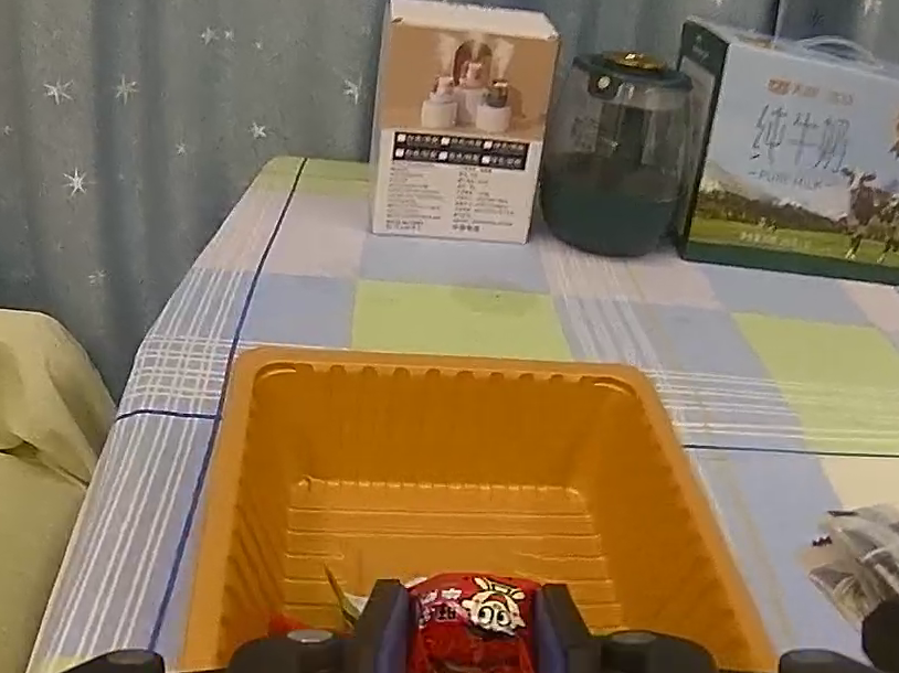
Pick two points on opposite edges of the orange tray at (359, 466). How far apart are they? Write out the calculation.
Actual size ~ 21.8 cm
Opposite edges: (203, 507), (710, 509)
Apparent size = sqrt((710 - 203)**2 + (509 - 507)**2) = 507 px
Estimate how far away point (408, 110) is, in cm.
63.0
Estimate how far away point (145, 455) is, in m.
0.43
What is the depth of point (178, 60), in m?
0.81
